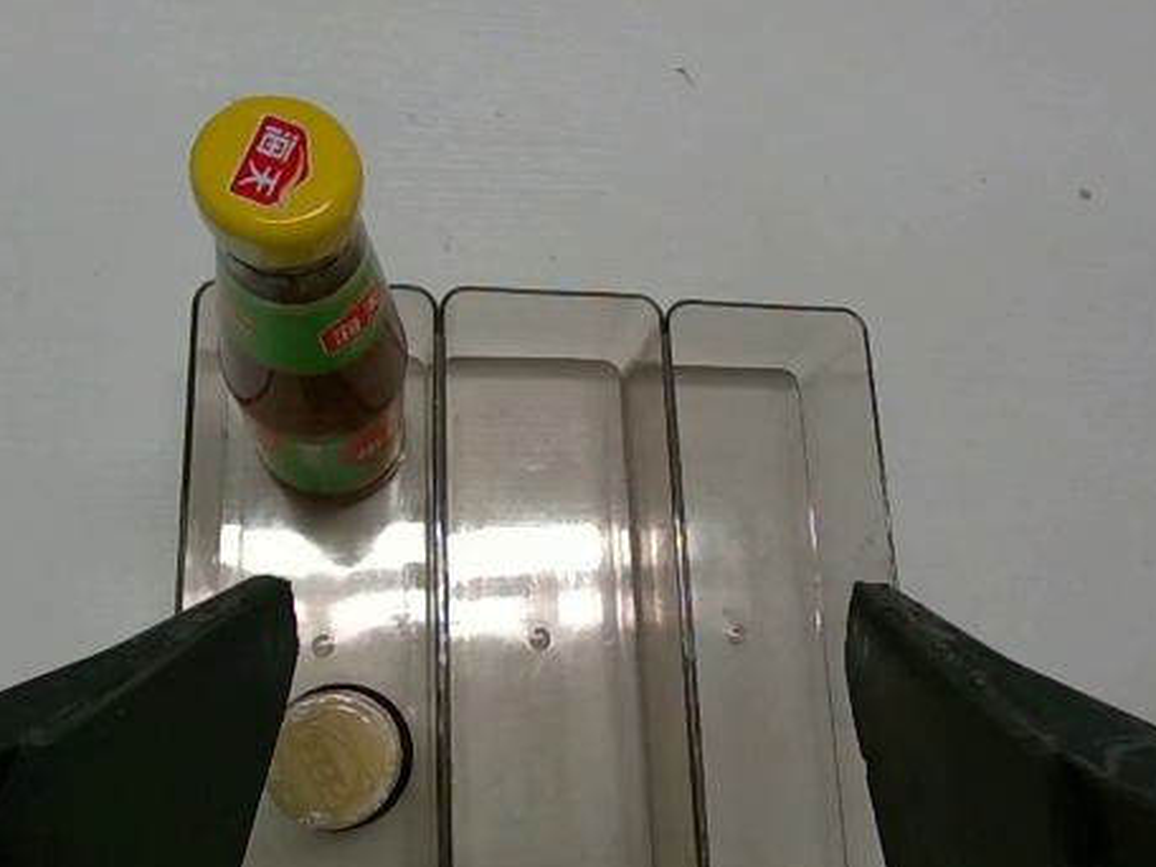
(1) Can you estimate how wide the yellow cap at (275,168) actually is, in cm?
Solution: I'd estimate 3.2 cm.
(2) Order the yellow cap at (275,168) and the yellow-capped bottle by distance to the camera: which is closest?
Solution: The closer one is the yellow cap.
